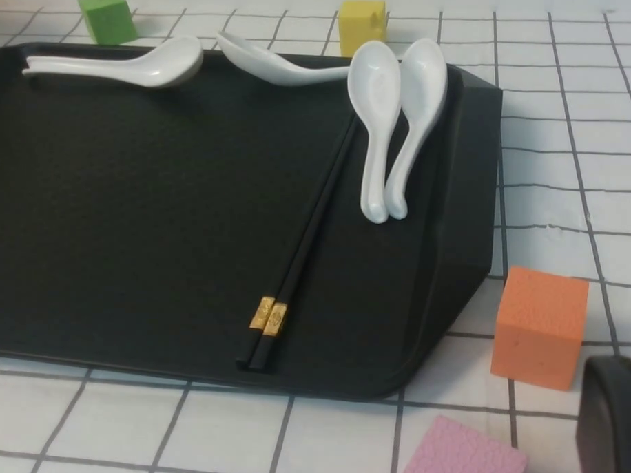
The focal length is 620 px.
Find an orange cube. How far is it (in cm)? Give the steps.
Pixel: (541, 316)
Opposite edges: (528, 382), (551, 275)
Apparent span = √((551 - 528)² + (382 - 275)²) = 109 px
Real span ≈ 4.9 cm
Depth = focal length × real span / apparent span = 620 × 4.9 / 109 = 27.9 cm
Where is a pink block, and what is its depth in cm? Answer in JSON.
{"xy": [461, 460], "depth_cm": 22.6}
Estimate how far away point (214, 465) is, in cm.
25.7
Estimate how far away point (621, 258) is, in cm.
34.3
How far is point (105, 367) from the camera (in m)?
0.29
